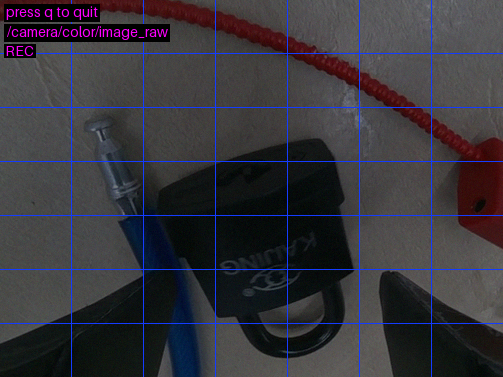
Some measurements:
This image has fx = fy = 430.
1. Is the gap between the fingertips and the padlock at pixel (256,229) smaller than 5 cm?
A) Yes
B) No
A)
